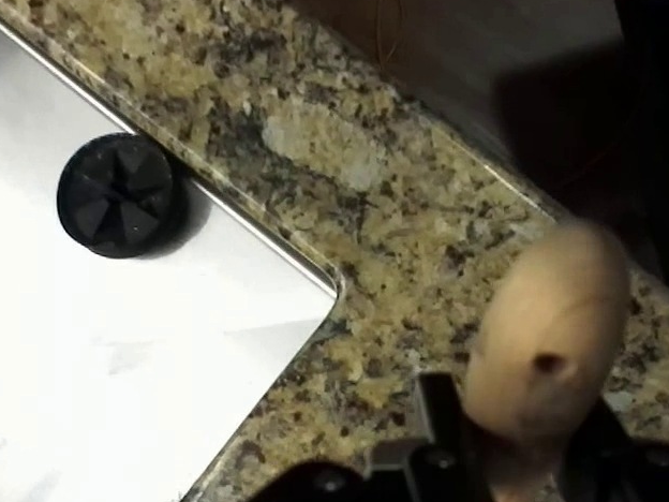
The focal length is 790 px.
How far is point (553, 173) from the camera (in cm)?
120.3
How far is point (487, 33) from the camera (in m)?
1.205
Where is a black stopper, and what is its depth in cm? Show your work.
Position in the image: (118, 185)
Opposite edges: (113, 134), (122, 258)
Span in pixels = sqrt((122 - 113)^2 + (258 - 134)^2) = 124 px
Actual span: about 8.3 cm
Distance from the camera = focal length * actual span / span in pixels = 790 * 8.3 / 124 = 52.9 cm
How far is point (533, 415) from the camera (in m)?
0.144
